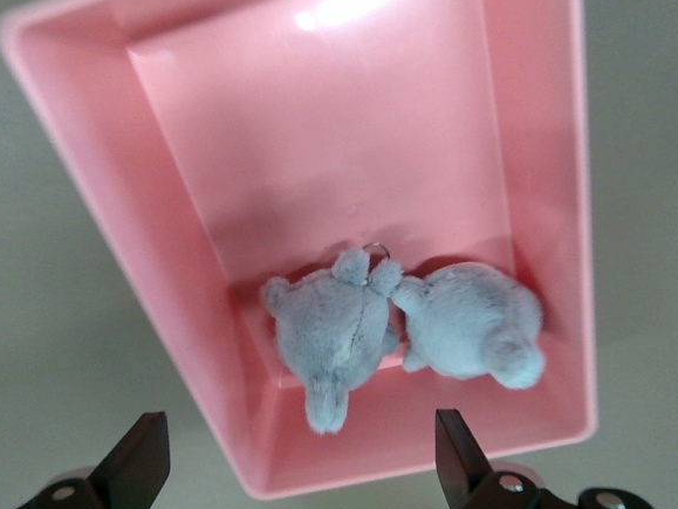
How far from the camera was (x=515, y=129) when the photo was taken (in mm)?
277

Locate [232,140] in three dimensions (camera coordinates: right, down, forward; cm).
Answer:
(-7.2, -7.7, 30.6)

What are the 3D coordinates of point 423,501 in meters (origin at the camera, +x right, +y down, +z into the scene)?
(0.088, 0.260, 0.475)

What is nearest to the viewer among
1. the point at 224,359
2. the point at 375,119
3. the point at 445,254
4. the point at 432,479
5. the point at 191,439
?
the point at 375,119

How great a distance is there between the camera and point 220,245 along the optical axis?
1.123 ft

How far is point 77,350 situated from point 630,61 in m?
0.466

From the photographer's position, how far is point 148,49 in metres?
0.279

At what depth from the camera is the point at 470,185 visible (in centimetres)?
32.2

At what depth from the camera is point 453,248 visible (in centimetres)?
34.5

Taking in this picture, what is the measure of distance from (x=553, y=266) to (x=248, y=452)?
247 millimetres

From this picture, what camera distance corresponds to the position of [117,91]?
0.865 feet

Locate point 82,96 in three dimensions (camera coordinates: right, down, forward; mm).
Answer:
(-134, -83, 233)

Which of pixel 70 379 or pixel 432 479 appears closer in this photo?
pixel 70 379

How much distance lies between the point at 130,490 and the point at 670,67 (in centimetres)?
36.4

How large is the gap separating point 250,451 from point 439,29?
0.315m

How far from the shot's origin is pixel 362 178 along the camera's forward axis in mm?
319

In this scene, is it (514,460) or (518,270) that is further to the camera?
(514,460)

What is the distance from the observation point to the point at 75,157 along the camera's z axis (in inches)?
8.65

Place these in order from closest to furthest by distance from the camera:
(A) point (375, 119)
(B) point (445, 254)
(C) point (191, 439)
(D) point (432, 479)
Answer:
(A) point (375, 119) → (B) point (445, 254) → (C) point (191, 439) → (D) point (432, 479)

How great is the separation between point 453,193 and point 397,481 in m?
0.307

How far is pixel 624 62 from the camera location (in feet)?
0.941

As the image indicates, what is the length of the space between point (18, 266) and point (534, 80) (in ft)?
1.252

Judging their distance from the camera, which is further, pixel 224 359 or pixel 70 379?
pixel 70 379
